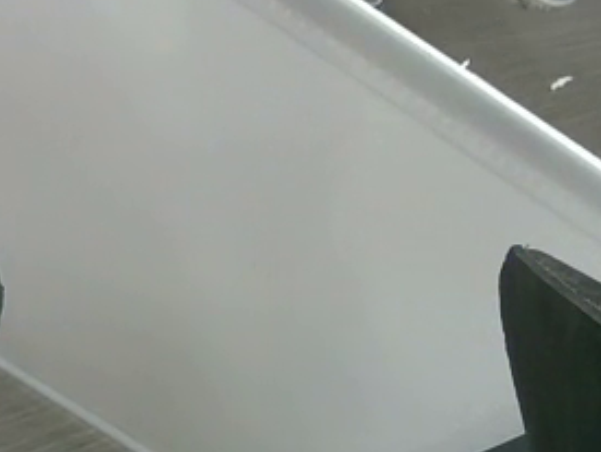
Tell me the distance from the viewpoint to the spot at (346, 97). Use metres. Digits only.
0.205

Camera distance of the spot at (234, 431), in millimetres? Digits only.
372

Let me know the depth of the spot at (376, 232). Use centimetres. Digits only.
23.7

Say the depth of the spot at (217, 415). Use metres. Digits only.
0.366

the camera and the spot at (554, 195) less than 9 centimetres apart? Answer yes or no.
no

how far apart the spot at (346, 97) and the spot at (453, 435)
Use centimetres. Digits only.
15.0

